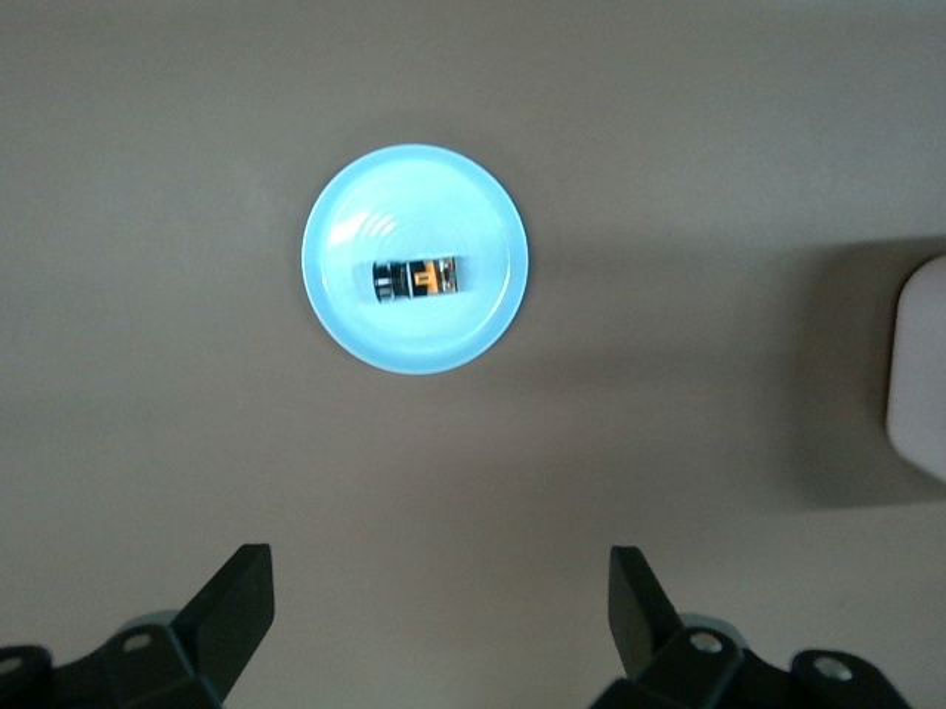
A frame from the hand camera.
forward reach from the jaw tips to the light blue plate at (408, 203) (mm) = 322
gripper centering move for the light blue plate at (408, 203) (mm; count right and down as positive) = (-47, -164)
